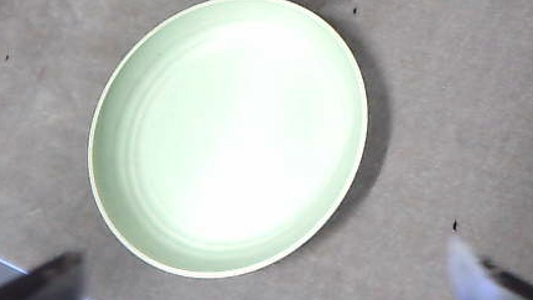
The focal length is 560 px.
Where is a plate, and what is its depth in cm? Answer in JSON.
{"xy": [227, 141], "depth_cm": 38.7}
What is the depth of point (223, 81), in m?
0.400
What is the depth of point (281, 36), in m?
0.394
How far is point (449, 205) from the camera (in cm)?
33.6
